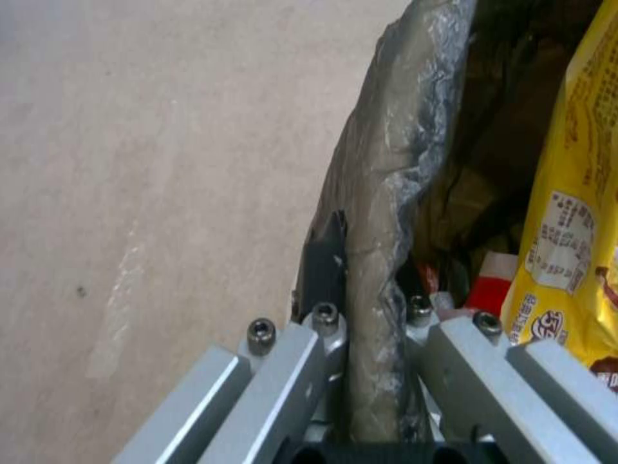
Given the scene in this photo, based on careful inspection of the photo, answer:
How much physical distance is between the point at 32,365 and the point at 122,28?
85.9cm

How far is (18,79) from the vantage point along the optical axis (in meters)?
0.865

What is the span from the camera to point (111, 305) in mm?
525

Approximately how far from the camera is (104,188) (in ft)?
2.160

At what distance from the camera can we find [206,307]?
52.2 cm

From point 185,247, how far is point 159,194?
0.436ft

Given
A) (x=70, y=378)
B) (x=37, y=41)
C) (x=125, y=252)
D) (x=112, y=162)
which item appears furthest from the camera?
(x=37, y=41)

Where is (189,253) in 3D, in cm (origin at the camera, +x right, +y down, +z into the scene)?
(-22.1, 2.5, 57.4)

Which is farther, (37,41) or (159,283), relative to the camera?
(37,41)

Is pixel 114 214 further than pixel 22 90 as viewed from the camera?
No

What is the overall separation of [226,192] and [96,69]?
578 millimetres

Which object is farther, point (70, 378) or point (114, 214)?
point (114, 214)

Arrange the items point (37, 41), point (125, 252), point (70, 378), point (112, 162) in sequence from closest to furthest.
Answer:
point (70, 378) < point (125, 252) < point (112, 162) < point (37, 41)

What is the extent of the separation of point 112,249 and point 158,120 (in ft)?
0.977

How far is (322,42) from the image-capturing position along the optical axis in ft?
3.084

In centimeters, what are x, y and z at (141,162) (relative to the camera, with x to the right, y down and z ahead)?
(-37.6, -12.3, 69.7)

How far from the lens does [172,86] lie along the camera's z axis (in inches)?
33.12

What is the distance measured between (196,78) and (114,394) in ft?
2.104

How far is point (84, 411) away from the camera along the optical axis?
0.441 metres

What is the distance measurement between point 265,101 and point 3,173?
59.7 cm

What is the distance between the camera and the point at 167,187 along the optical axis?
25.92 inches

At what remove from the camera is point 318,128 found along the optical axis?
744mm

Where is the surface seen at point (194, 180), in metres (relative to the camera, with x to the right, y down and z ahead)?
(-0.248, -0.088, 0.668)
